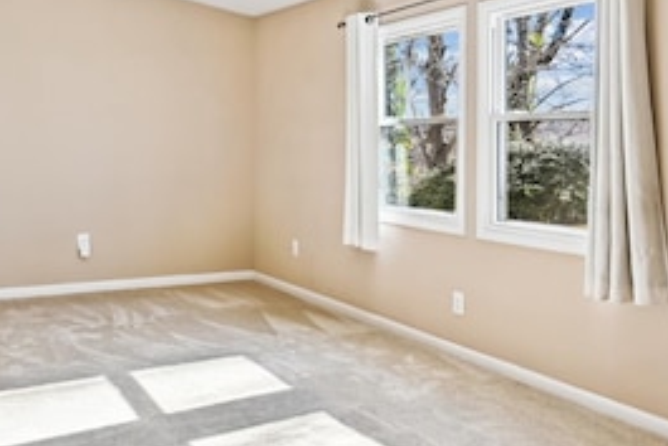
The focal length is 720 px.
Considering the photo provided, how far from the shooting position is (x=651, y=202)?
123 inches

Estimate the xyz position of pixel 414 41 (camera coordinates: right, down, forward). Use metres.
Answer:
(0.52, -1.21, 4.69)

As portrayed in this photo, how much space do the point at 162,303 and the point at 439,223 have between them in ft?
7.62

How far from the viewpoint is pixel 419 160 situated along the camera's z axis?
15.4 feet

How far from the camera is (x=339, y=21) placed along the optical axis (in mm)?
5242

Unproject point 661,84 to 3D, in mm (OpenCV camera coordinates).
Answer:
(1377, -602, 3137)

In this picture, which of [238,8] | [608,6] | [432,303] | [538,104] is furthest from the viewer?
[238,8]

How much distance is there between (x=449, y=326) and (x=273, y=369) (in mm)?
1085

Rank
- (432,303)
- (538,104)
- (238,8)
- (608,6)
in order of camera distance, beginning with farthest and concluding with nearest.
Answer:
1. (238,8)
2. (432,303)
3. (538,104)
4. (608,6)

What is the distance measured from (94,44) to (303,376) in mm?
3409

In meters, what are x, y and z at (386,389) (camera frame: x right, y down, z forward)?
(0.25, 0.82, 3.73)

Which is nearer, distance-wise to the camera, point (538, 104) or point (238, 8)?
point (538, 104)

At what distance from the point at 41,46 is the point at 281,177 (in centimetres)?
223

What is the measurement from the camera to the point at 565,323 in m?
3.64

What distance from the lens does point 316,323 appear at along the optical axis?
5.03 meters

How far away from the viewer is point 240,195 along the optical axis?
6527mm

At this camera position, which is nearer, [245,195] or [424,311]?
[424,311]

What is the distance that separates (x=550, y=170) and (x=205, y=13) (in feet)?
12.0

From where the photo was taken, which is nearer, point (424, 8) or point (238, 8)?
point (424, 8)

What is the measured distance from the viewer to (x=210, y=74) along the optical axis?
625 centimetres

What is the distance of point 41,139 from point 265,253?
2.15 m

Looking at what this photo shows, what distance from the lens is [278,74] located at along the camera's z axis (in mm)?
6107

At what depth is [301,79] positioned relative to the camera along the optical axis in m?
5.78
